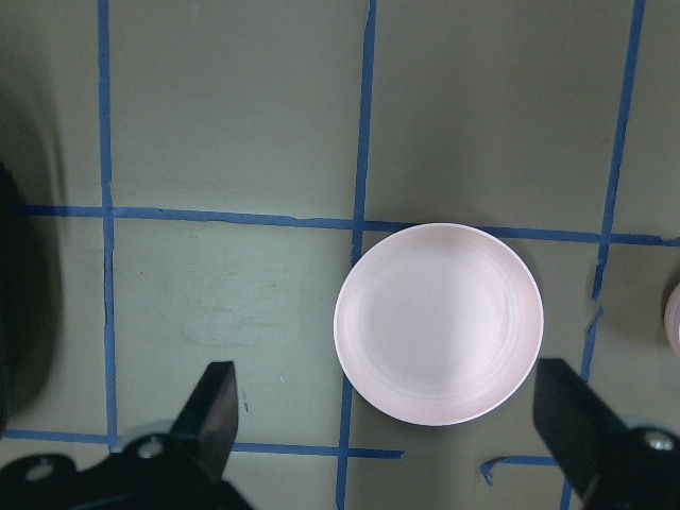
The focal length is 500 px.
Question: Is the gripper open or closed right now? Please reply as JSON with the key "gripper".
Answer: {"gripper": "open"}

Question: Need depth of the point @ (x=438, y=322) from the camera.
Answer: about 492 mm

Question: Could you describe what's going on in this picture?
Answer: A camera looks down past two dark gripper fingers at a pale surface marked with a grid of blue lines. A round, pale pink dish sits on the grid between the fingers. Part of another pale pink item shows at the right edge, and something dark is at the left edge.

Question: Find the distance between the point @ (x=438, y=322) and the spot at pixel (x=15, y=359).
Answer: about 426 mm

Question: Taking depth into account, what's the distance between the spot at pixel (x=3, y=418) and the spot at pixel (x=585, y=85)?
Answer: about 611 mm

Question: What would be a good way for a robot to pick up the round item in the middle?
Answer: Grip it gently by its rim and keep it level while lifting.

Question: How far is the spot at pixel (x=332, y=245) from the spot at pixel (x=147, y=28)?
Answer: about 259 mm

